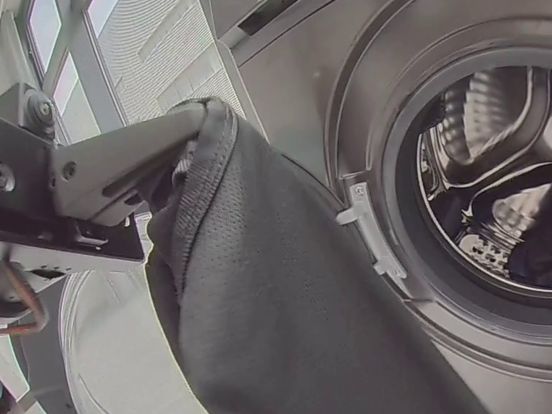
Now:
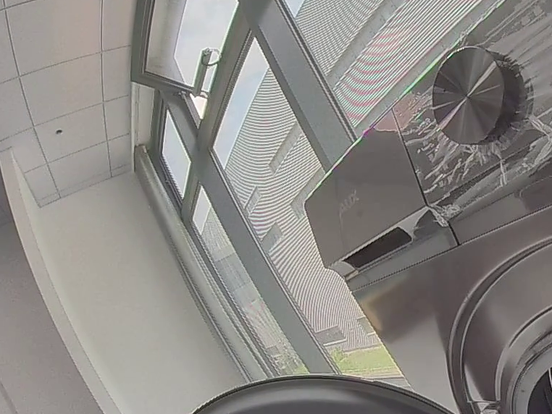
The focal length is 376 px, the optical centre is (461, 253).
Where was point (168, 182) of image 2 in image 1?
[32, 53]
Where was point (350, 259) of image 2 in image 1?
[245, 23]
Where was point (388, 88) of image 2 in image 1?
out of view
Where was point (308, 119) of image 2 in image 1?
out of view
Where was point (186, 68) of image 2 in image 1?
out of view
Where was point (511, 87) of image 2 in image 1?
out of view
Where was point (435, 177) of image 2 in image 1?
out of view
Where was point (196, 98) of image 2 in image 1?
out of view
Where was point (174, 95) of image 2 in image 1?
out of view
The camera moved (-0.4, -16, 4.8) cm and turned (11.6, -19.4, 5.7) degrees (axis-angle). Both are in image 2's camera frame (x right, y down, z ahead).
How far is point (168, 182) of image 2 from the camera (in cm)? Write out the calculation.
Same point in image 1: (32, 53)
Lens distortion: too large to triangulate
Depth by eye ≈ 318.4 cm
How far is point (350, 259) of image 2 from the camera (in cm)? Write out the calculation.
Same point in image 1: (245, 23)
Lens distortion: too large to triangulate
Depth by eye ≈ 39.5 cm
